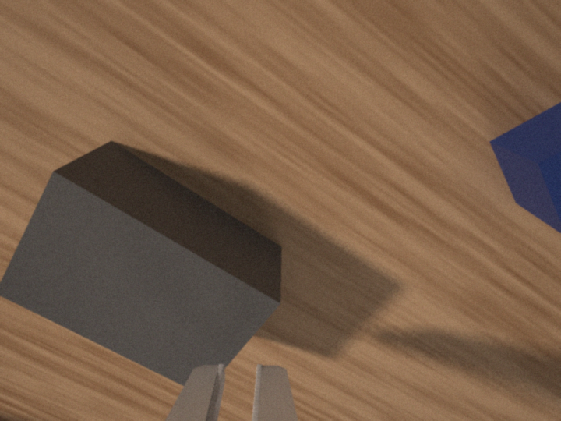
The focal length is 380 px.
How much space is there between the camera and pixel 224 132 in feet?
0.348

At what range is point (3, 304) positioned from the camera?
0.131 meters

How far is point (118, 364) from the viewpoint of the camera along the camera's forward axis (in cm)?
14.1

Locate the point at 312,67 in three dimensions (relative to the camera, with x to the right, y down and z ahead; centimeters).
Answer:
(0.9, -3.8, 9.9)

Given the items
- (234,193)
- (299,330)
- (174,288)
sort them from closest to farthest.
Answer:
1. (174,288)
2. (234,193)
3. (299,330)

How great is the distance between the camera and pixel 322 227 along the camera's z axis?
117 millimetres

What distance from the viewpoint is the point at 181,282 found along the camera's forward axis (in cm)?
9.1

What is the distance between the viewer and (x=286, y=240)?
11.9cm

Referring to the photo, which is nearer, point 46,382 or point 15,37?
point 15,37

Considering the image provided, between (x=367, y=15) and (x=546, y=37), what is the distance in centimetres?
4.6

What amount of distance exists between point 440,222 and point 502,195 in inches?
0.75

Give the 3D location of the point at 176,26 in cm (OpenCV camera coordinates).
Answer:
(-2.6, -4.7, 9.5)

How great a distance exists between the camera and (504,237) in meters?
0.118

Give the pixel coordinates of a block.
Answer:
(143,266)

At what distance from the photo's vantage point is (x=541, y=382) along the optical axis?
14.1 centimetres

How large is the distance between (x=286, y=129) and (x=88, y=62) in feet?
0.181

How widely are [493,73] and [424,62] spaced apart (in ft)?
0.061

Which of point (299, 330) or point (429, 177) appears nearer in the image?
point (429, 177)
